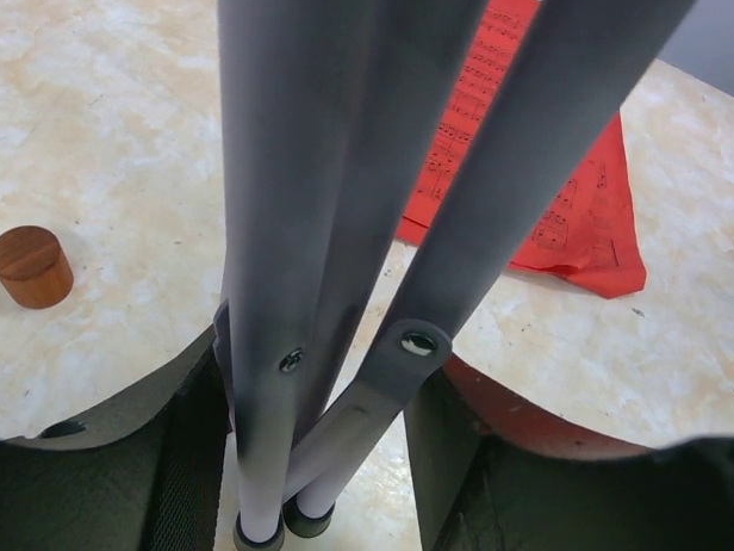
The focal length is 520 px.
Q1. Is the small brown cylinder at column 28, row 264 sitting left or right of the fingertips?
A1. left

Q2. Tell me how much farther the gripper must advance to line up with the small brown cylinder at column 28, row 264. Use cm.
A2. 6.4

